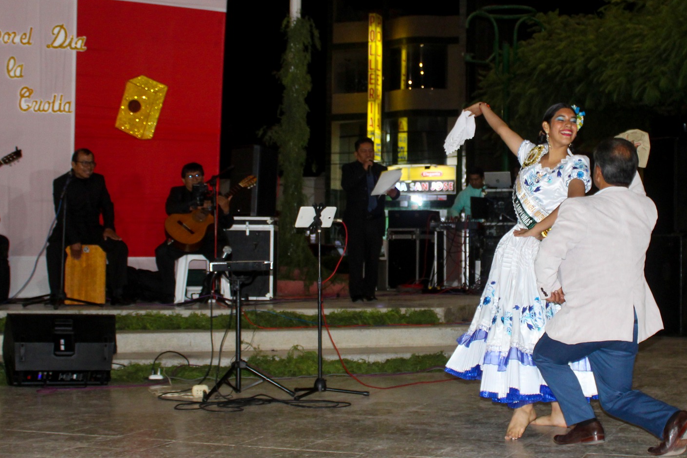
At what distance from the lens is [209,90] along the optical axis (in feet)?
34.1

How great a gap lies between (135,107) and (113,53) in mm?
652

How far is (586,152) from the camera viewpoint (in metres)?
20.0

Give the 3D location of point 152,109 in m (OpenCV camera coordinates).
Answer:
(-2.13, -1.33, 10.06)

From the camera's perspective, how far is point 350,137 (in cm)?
3922

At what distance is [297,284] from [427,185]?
25910 millimetres

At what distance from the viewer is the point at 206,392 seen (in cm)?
592

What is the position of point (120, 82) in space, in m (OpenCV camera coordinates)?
(-2.47, -1.62, 9.95)

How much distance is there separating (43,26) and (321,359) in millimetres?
5558

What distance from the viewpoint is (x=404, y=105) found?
38.5 m

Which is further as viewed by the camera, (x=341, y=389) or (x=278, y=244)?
(x=278, y=244)

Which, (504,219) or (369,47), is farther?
(369,47)

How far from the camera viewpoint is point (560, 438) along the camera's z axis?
482 cm

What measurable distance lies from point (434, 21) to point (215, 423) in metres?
34.4

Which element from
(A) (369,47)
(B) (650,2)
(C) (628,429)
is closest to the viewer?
(C) (628,429)

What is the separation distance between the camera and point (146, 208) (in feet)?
32.9

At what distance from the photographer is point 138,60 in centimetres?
1005

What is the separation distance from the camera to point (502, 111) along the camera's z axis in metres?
18.7

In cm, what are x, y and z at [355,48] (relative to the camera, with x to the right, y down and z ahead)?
(52, -778, 3915)

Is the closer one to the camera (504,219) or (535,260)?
(535,260)

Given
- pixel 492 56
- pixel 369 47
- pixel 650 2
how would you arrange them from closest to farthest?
pixel 650 2
pixel 492 56
pixel 369 47

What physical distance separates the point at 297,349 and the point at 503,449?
11.1ft

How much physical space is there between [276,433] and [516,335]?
4.62 ft
